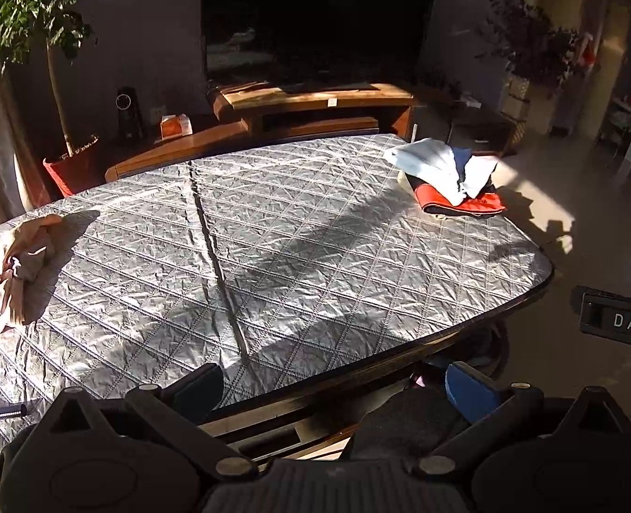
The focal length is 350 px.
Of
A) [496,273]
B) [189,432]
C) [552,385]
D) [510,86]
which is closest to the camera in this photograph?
[189,432]

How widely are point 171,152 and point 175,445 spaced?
131.4 cm

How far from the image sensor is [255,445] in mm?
481

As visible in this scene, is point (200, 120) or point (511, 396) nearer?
point (511, 396)

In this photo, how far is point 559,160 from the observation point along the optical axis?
2.205m

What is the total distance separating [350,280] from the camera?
537 mm

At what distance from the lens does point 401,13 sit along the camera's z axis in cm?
127.0

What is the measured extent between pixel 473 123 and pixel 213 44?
4.627ft

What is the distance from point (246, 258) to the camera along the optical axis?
56.5cm

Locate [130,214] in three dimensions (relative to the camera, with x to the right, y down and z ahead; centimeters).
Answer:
(-39.4, -9.6, 66.0)

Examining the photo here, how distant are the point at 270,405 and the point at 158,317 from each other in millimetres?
212

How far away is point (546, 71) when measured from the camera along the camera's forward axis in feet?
4.986

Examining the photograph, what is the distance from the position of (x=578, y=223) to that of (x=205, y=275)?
1.924 metres

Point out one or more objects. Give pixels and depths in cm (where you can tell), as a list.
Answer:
- crumpled beige garment (19, 261)
- quilted grey table cover (290, 257): 57.2 cm

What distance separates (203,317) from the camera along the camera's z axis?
0.470 metres

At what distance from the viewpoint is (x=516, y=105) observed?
1.835 metres

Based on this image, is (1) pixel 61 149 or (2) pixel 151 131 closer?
(1) pixel 61 149

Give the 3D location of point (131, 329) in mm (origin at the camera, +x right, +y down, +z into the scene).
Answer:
(-270, 100, 446)
